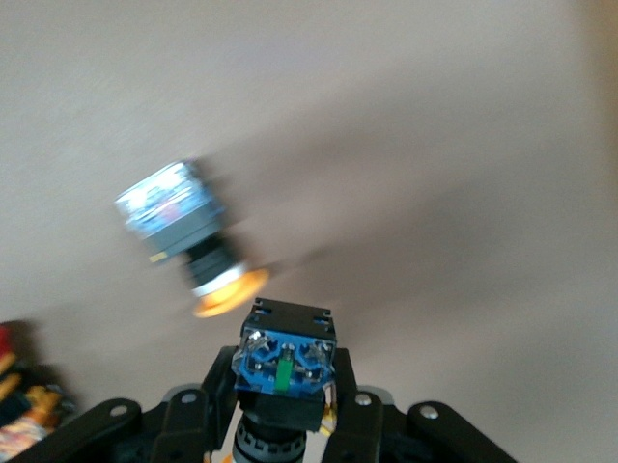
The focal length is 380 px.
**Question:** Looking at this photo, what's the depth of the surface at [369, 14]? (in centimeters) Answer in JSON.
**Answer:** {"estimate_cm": 19.0}

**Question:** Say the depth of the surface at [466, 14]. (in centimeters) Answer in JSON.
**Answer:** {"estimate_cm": 19.4}

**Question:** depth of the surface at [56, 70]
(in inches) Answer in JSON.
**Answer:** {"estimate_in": 7.3}

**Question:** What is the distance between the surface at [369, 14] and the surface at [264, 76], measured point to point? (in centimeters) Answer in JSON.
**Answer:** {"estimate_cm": 6.3}

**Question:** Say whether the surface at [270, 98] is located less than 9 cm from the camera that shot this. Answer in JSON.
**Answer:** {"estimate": false}

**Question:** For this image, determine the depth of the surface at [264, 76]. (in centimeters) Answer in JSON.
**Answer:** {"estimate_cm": 19.4}

